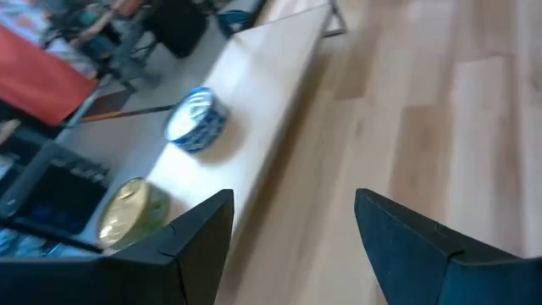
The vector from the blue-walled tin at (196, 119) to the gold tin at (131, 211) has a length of 12.8 cm.
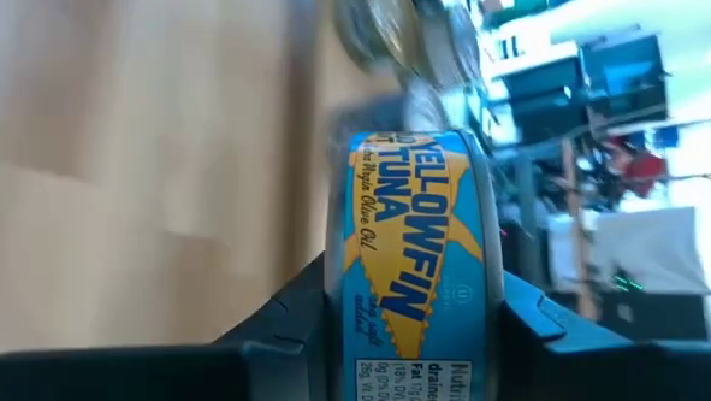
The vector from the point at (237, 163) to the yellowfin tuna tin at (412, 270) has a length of 21.9 cm.
